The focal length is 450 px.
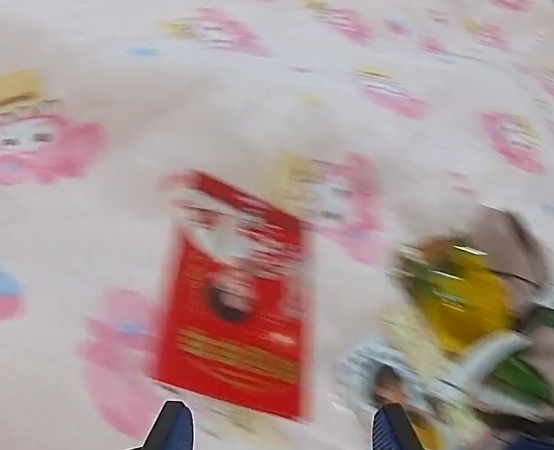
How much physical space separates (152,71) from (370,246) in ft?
0.646

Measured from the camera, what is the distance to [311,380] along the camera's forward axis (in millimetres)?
238

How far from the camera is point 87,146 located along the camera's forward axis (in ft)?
0.847

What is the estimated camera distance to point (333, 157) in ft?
1.080

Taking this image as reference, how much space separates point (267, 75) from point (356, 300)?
0.183 metres

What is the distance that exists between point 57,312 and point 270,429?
0.112m

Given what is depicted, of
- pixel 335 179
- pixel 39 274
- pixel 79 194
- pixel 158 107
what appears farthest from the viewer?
pixel 335 179

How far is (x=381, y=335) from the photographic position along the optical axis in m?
0.280

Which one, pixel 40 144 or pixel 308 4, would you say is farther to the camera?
pixel 308 4

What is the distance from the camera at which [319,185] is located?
1.042 feet

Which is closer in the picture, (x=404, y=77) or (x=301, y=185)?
(x=301, y=185)

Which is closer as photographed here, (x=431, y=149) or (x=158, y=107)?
(x=158, y=107)

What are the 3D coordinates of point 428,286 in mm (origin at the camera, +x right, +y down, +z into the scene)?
(106, 41, 302)

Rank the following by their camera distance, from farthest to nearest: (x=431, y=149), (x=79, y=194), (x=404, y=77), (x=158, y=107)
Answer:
(x=404, y=77) → (x=431, y=149) → (x=158, y=107) → (x=79, y=194)

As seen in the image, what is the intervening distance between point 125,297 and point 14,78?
177 mm

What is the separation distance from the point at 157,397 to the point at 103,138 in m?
0.167

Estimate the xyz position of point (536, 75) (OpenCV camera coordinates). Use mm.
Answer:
(451, -284, 676)

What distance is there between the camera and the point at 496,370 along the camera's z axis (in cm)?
27.2

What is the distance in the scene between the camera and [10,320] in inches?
6.33

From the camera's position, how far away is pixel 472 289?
0.296m

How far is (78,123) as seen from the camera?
0.857 feet

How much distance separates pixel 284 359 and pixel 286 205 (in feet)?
0.350

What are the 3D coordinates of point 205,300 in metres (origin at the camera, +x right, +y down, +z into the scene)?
(-0.037, 0.038, 0.230)
